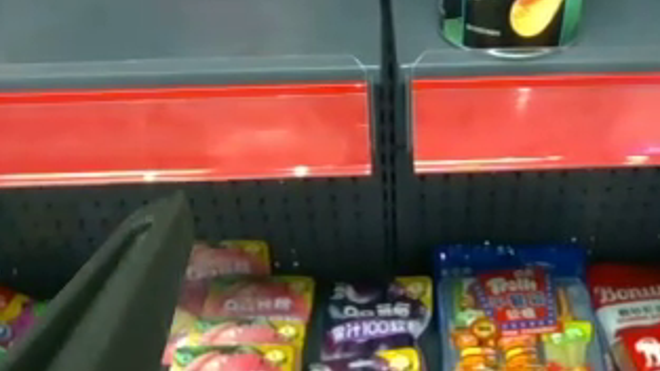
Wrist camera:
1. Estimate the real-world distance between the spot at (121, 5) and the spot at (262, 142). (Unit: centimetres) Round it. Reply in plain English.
A straight line from the spot at (121, 5) to the spot at (262, 142) would be 13cm long.
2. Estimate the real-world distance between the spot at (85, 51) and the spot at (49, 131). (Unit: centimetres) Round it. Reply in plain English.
A straight line from the spot at (85, 51) to the spot at (49, 131) would be 4cm long.
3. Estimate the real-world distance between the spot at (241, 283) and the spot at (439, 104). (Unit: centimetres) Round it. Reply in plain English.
A straight line from the spot at (241, 283) to the spot at (439, 104) would be 50cm long.
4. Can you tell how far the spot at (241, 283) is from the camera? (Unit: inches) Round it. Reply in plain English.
Along the camera's viewing axis, the spot at (241, 283) is 30in out.
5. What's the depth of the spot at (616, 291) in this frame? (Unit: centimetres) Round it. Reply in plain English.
Relative to the camera, the spot at (616, 291) sits at a depth of 69cm.
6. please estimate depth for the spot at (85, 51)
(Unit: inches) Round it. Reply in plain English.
The z-distance from the camera to the spot at (85, 51) is 13in.
